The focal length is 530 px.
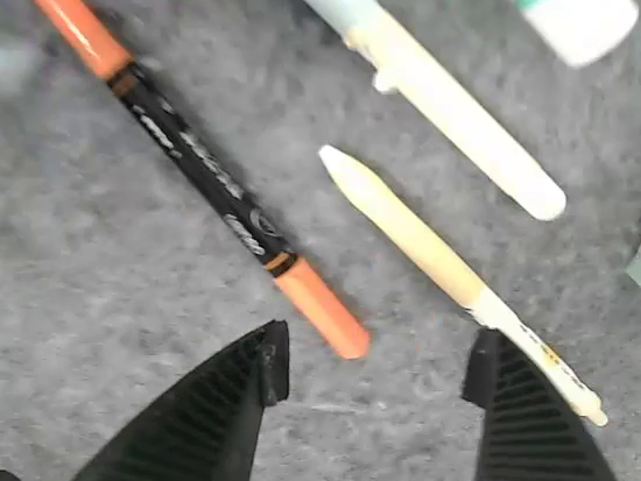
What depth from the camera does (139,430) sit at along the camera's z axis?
0.301 ft

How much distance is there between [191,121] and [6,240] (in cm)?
7.7

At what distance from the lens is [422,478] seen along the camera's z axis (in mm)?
226

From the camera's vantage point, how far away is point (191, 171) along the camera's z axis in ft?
0.533

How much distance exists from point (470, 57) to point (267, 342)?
0.103m

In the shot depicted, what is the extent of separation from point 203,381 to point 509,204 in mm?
118

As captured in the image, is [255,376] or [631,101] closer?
[255,376]

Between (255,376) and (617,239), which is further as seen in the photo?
(617,239)

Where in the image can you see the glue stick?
(566, 1)

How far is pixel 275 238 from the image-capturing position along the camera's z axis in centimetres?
17.2

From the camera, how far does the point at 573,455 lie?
85 mm

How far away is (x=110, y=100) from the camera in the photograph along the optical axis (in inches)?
6.33

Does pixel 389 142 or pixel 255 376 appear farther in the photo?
pixel 389 142

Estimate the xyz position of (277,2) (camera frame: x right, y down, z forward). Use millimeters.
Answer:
(-12, -67, 151)

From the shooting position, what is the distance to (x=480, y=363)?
115mm

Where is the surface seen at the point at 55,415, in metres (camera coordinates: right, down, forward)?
(-0.105, 0.069, 0.209)

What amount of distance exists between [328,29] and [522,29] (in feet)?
0.186

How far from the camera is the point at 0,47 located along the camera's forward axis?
155 millimetres
